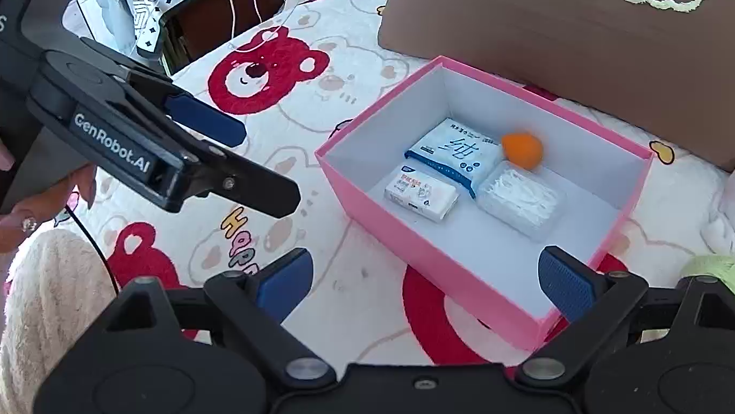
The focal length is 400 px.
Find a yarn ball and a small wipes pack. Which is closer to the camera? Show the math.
Yarn ball: at (522, 148), depth: about 45.4 cm
Small wipes pack: at (450, 148), depth: about 50.2 cm
Compare the depths: 45.4 < 50.2
Answer: yarn ball
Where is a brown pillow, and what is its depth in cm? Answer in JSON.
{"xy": [692, 54], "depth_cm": 36.6}
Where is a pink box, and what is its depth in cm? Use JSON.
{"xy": [597, 209], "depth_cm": 43.1}
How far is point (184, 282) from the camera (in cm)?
42.7
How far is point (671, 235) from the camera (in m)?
0.391
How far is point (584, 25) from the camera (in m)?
0.449
